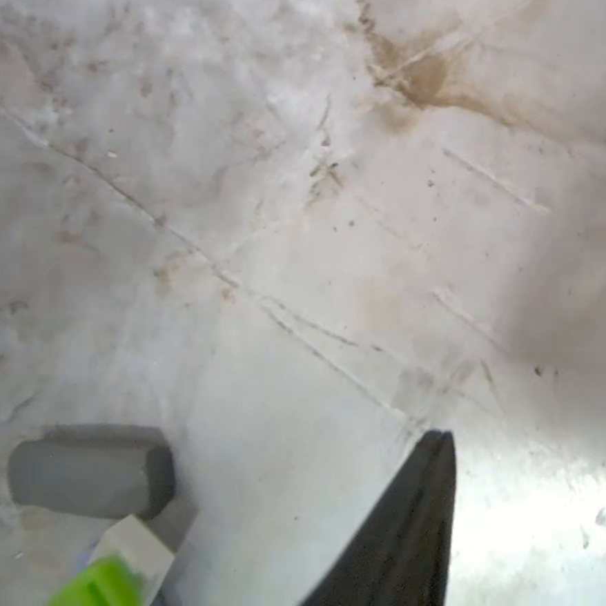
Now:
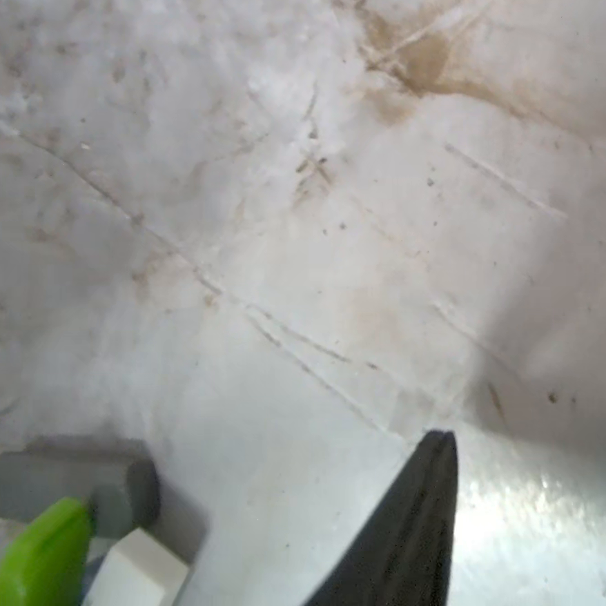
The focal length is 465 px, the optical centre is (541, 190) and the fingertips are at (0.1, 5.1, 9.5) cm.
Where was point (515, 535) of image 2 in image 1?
[505, 494]
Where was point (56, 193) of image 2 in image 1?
[82, 198]
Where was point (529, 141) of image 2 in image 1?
[517, 146]
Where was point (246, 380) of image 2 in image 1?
[260, 366]
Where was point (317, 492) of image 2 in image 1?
[325, 467]
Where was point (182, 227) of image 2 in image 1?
[202, 227]
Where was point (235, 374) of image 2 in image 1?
[249, 360]
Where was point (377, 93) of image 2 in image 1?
[383, 106]
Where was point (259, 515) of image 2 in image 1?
[270, 491]
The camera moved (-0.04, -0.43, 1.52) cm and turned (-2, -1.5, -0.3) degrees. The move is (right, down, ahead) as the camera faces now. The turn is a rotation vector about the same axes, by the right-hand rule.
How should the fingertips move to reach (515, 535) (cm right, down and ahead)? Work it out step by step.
Match in image 1: (505, 494)
Lens distortion: small
Corrected for the turn = (505, 494) rotated by (2, 1.5, 0.3) degrees = (516, 471)
Parallax in y = 471 − 535 = -64 px
Pixels from centre = 471 − 190 = 281 px
Depth = (focal length × move down − pixels from centre × move ahead) / parallax = (465 × (-0.43) − 281 × 1.52) / (-64) = (-199.95 − 427.12) / (-64) = -627.07 / (-64) = 9.8 cm
Right of the camera ≈ -0.6 cm
Down from the camera ≈ 6.8 cm
From the fingertips = (right, down, depth) − fingertips = (-0.6, 6.8, 9.8) − (0.1, 5.1, 9.5) = (-0.7, 1.7, 0.3) cm
Between the fingers? maybe
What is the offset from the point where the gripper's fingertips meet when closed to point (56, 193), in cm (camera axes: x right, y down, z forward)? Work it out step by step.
Match in image 1: (82, 198)
Lens distortion: small
Corrected for the turn = (82, 198) rotated by (2, 1.5, 0.3) degrees = (105, 179)
Parallax in x = 105 − 56 = 49 px
Pixels from centre = 105 − 541 = -436 px
Depth = (focal length × move right − pixels from centre × move ahead) / parallax = (465 × (-0.04) − (-436) × 1.52) / 49 = (-18.6 − (-662.72)) / 49 = 644.12 / 49 = 13.1 cm
Right of the camera = (x − centre x) × depth / focal length = (56 − 541) × 13.1 / 465 = -13.7 cm
Down from the camera = (y − centre y) × depth / focal length = (193 − 190) × 13.1 / 465 = 0.1 cm
From the fingertips = (right, down, depth) − fingertips = (-13.7, 0.1, 13.1) − (0.1, 5.1, 9.5) = (-13.8, -5.0, 3.6) cm
Between the fingers? no
